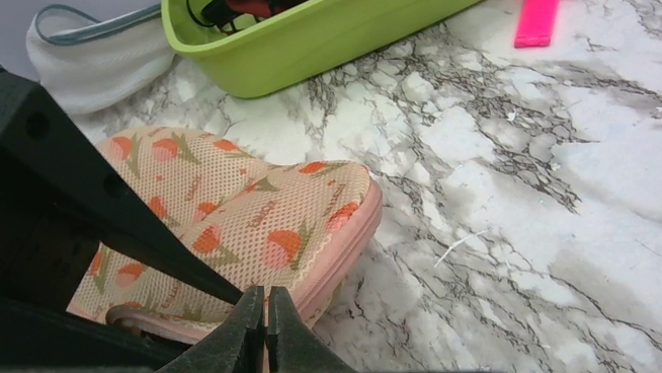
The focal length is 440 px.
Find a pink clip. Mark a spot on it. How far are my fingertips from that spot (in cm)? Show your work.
Where the fingertips would meet: pixel (266, 293), depth: about 14.9 cm
Pink clip: pixel (528, 27), depth: about 35.1 cm
Forward = object depth - fingertip depth = 35.1 - 14.9 = 20.2 cm
Right of the fingertips: about 20.3 cm
Down from the fingertips: about -18.9 cm
Distance = sqrt(forward^2 + right^2 + down^2) = sqrt(20.2^2 + 20.3^2 + (-18.9)^2) = 34.3 cm
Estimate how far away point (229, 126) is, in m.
0.431
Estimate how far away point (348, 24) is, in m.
0.371
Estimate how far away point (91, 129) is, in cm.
52.7
